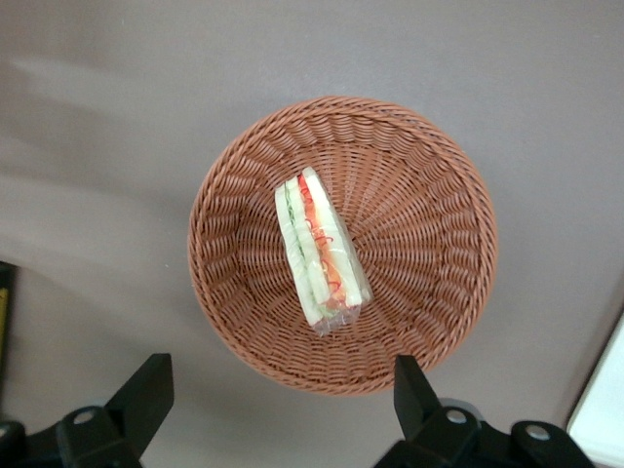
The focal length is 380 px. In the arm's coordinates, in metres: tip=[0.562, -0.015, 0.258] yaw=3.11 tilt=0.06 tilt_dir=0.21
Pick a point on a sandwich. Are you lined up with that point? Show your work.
Sandwich: at (319, 248)
Going straight down, the gripper lands at: (308, 272)
Offset right in the picture: about 0.008 m
Offset up in the picture: about 0.017 m
Picture right, in the arm's axes = (cos(yaw), sin(yaw)) = (cos(3.11), sin(3.11)) = (-1.000, 0.032)
Picture up, in the arm's axes = (-sin(yaw), cos(yaw)) = (-0.032, -1.000)
Move = offset right * picture right + offset up * picture up = 0.008 * (-1.000, 0.032) + 0.017 * (-0.032, -1.000) = (-0.009, -0.017) m
New position = tip + move = (0.562, -0.015) + (-0.009, -0.017) = (0.553, -0.032) m
Length of the move = sqrt((-0.009)^2 + (-0.017)^2) = 0.019 m
Lined up (within 0.02 m)? 0.019 < 0.02, so yes
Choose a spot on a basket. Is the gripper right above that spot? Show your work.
Basket: at (429, 194)
Going straight down, the gripper lands at: (308, 272)
Offset right in the picture: about 0.118 m
Offset up in the picture: about 0.056 m
Picture right, in the arm's axes = (cos(yaw), sin(yaw)) = (cos(3.11), sin(3.11)) = (-1.000, 0.032)
Picture up, in the arm's axes = (-sin(yaw), cos(yaw)) = (-0.032, -1.000)
Move = offset right * picture right + offset up * picture up = 0.118 * (-1.000, 0.032) + 0.056 * (-0.032, -1.000) = (-0.120, -0.052) m
New position = tip + move = (0.562, -0.015) + (-0.120, -0.052) = (0.442, -0.067) m
Length of the move = sqrt((-0.120)^2 + (-0.052)^2) = 0.131 m
Lined up (within 0.02 m)? 0.131 >= 0.02, so no
